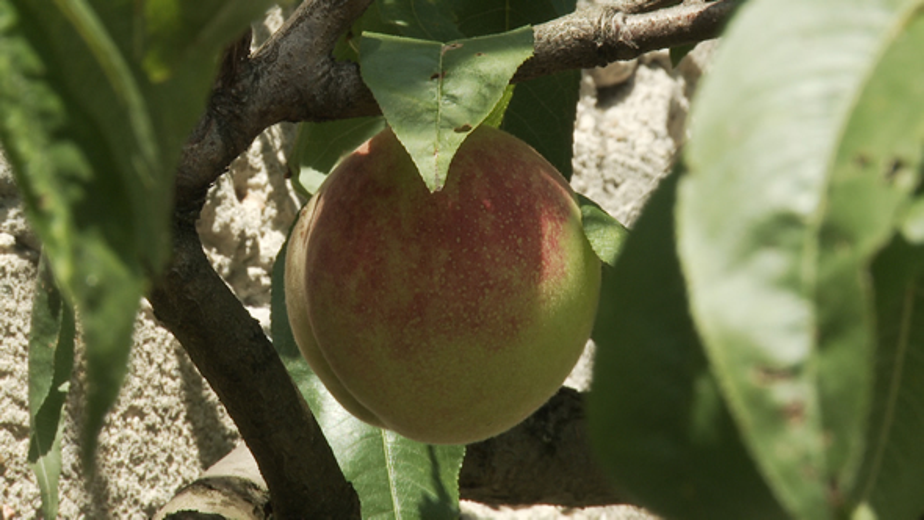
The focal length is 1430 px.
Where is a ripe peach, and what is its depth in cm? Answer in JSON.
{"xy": [442, 287], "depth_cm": 30.2}
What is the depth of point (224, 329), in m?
0.344
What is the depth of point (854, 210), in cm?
19.5
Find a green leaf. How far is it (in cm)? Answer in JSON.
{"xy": [439, 90], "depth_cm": 28.7}
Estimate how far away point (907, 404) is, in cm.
22.9
